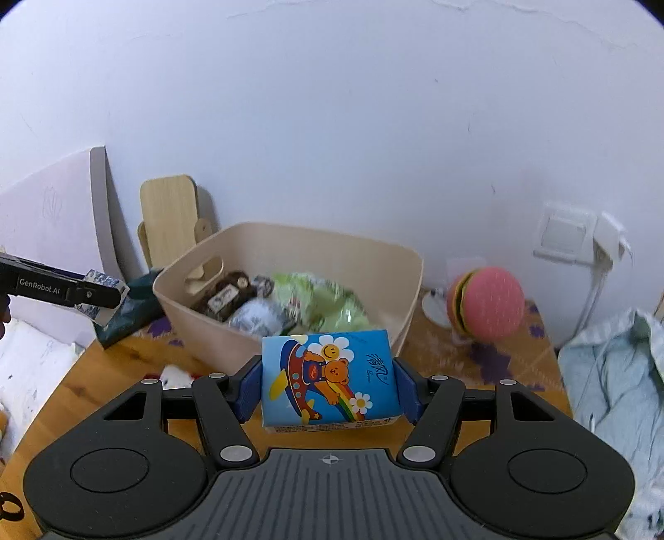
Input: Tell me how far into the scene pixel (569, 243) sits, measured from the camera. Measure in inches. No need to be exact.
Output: 15 in
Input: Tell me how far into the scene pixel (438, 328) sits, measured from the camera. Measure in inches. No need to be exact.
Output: 17 in
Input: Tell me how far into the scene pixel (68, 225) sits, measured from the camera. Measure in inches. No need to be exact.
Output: 19 in
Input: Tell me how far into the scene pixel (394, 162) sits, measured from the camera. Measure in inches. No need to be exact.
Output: 16 in
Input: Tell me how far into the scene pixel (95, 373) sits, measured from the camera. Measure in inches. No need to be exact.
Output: 14 in
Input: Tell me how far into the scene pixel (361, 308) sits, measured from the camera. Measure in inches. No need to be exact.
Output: 14 in
